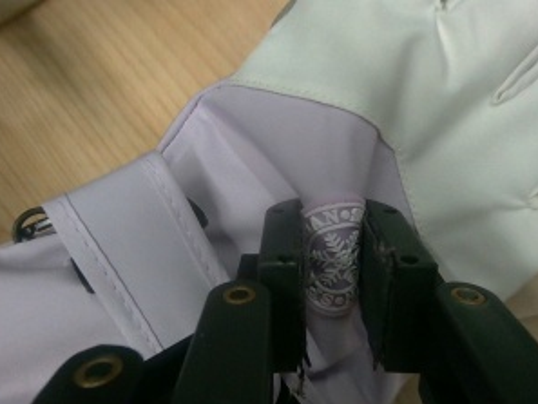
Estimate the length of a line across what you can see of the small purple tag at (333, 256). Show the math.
True size ~ 2.9 cm
Edge pixels: (333, 203), (333, 316)
Size in pixels = 316 - 203 = 113 px
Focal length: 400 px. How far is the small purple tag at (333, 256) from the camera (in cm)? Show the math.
Depth = focal length * true size / size in pixels = 400 * 2.9 / 113 = 10.3 cm
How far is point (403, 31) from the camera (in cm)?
12.8
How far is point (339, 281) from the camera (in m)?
0.099
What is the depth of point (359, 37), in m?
0.123
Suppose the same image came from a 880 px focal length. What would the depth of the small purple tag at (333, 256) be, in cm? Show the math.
Depth = focal length * true size / size in pixels = 880 * 2.9 / 113 = 22.6 cm
